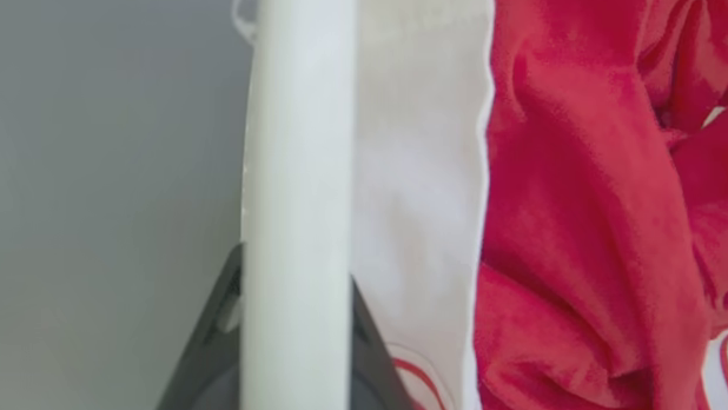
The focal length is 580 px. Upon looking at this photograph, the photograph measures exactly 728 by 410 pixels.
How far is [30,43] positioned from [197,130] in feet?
0.232

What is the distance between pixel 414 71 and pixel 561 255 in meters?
0.058

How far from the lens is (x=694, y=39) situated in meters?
0.182

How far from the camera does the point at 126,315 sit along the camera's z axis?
0.209 m

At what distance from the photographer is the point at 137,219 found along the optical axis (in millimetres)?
214

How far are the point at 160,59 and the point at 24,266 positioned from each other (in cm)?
9.6

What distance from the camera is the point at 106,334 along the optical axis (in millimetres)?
206

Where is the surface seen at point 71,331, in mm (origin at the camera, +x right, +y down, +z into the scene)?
(-110, 48, 202)

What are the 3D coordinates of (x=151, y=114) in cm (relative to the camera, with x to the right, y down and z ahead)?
(-8.3, -3.6, 21.7)

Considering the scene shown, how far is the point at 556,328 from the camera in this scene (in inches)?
5.99

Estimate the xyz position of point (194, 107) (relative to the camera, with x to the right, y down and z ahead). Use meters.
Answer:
(-0.066, -0.039, 0.222)

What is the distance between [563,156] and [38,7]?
18.9 cm

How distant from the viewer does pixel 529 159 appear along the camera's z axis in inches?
5.81

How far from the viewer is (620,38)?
0.156 metres

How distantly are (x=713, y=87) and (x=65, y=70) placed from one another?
0.215 metres

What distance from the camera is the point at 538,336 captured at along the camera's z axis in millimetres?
151

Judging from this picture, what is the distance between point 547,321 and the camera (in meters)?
0.151
